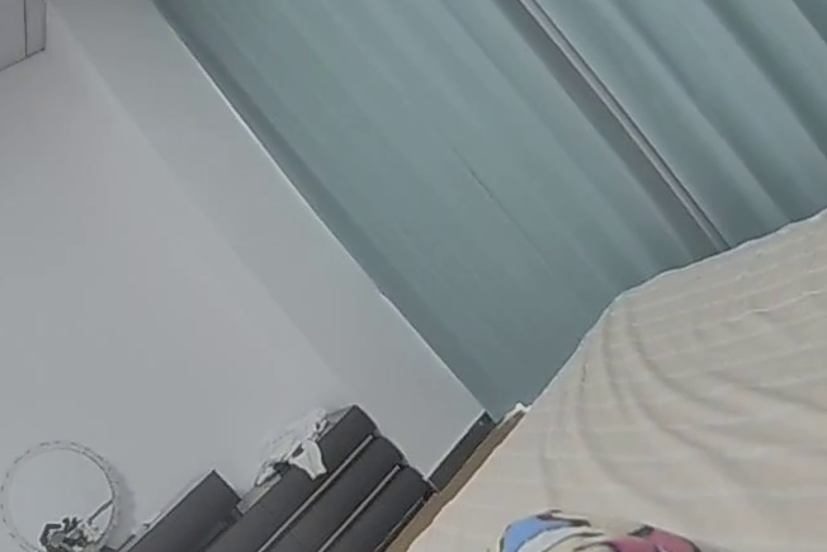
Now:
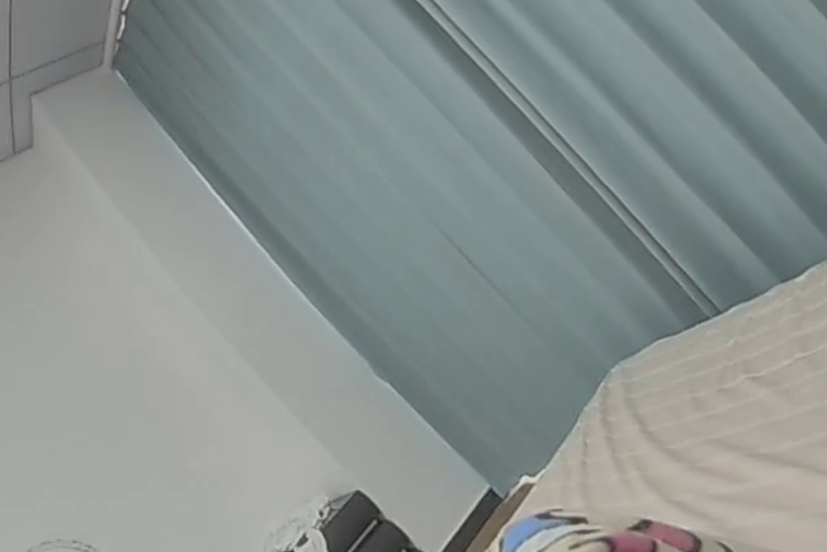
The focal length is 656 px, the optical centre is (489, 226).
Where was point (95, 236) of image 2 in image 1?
[106, 141]
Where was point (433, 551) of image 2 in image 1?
[425, 470]
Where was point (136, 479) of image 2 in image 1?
[136, 383]
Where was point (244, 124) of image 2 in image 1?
[260, 33]
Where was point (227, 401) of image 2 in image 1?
[231, 311]
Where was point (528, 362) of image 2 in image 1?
[532, 287]
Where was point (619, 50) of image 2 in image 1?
out of view
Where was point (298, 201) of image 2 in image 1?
[311, 112]
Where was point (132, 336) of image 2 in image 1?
[139, 242]
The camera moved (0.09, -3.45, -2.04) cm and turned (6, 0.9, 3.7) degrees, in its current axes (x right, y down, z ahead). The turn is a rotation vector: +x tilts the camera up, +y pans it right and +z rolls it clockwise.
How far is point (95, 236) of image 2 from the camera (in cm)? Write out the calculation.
Same point in image 1: (106, 141)
Lens distortion: too large to triangulate
Depth by eye ≈ 295.1 cm
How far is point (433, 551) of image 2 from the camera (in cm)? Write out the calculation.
Same point in image 1: (425, 470)
Lens distortion: too large to triangulate
Depth by eye ≈ 277.9 cm
